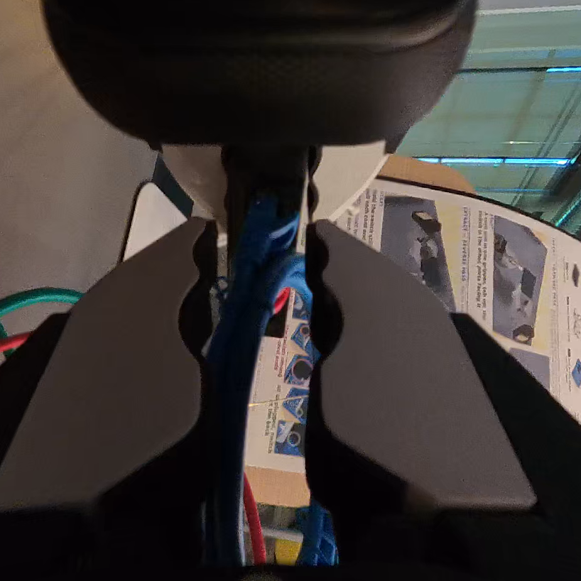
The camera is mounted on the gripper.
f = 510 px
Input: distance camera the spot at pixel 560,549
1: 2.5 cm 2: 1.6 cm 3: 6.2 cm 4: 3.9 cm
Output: 3: 6.2 cm
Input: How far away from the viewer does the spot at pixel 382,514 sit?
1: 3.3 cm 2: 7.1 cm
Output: 2: 7.1 cm
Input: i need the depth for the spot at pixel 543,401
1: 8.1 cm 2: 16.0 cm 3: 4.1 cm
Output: 1: 8.1 cm
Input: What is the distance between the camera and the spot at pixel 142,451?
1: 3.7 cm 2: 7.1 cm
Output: 2: 7.1 cm
